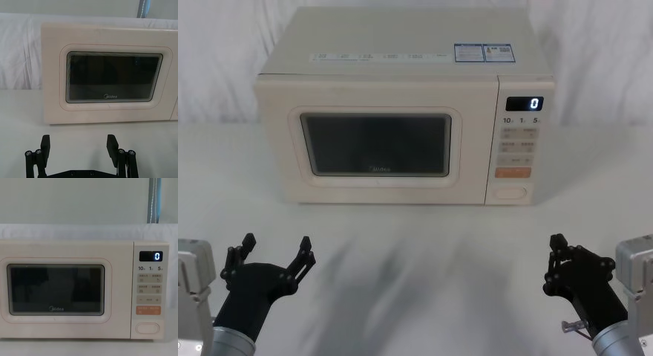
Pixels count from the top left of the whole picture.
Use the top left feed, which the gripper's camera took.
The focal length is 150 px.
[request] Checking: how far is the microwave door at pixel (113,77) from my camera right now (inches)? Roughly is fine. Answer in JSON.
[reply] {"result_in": 14}
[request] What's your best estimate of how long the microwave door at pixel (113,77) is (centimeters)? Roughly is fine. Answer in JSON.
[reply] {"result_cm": 23}
